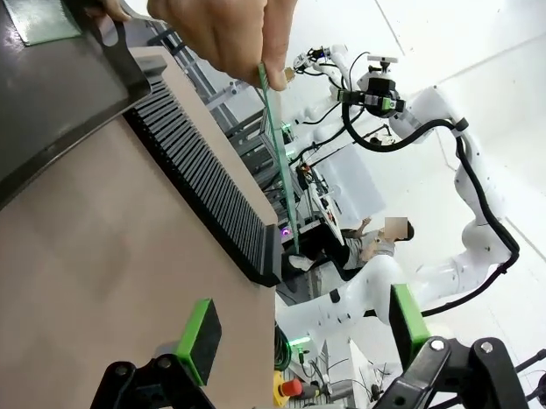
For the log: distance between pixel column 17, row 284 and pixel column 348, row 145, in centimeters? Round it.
255cm.
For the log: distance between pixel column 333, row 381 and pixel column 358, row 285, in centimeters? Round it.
52cm.
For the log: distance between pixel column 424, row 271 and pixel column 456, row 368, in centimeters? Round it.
79cm.
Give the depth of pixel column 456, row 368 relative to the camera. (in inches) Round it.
3in.
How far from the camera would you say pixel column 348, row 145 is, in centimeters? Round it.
254cm.
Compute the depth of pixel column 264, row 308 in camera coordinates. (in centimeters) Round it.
58cm.
